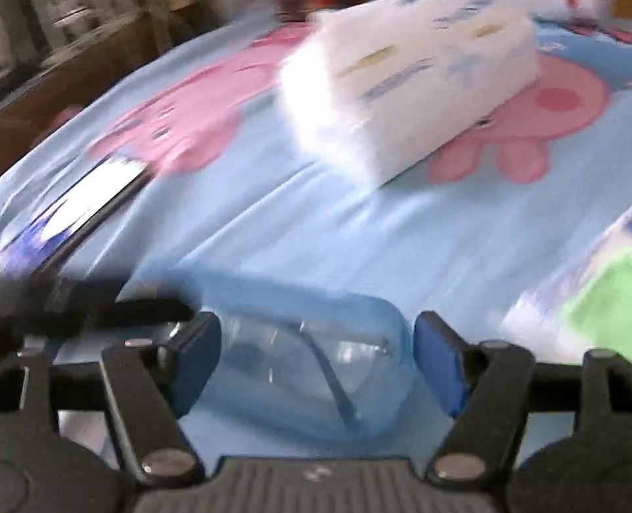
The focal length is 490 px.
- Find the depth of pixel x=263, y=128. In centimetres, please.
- 34.8 cm.
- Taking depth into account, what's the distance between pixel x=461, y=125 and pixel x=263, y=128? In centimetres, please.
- 14.7 cm.
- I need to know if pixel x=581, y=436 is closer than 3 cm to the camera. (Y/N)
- N.
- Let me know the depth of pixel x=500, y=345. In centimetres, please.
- 9.6 cm.
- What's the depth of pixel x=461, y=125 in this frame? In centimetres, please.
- 26.7 cm.
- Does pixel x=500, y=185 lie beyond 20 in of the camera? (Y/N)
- N.
